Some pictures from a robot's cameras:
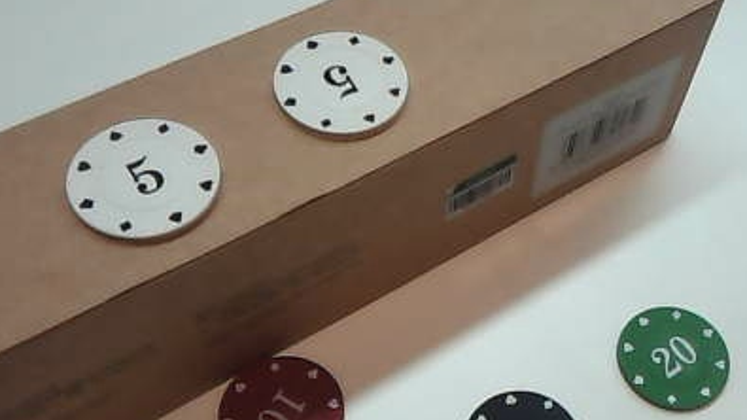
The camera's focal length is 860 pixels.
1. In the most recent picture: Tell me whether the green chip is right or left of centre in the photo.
right
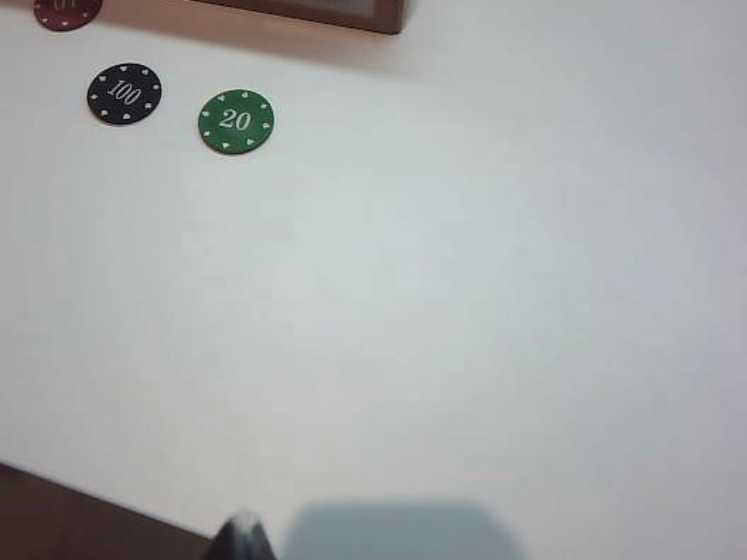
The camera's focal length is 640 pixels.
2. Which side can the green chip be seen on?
left
